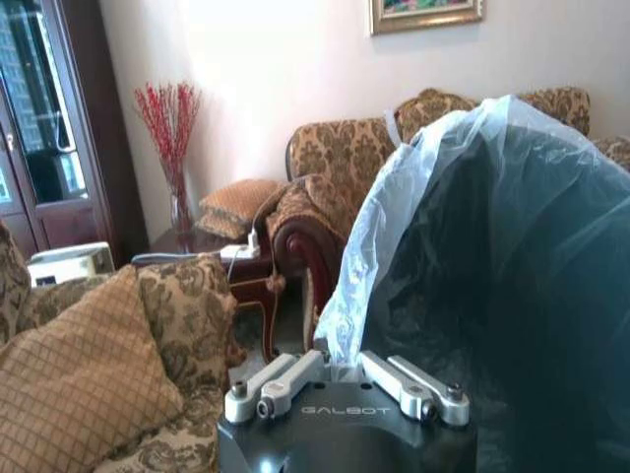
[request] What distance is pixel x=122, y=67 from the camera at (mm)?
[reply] 2161 mm
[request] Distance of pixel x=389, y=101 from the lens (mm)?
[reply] 2331 mm
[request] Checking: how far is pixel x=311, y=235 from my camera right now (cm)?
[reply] 154.9 cm
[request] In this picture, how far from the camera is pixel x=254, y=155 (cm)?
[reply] 233.3 cm
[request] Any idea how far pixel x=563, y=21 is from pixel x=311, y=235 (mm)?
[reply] 2272 mm
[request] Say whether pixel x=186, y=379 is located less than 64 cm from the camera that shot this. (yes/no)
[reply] No
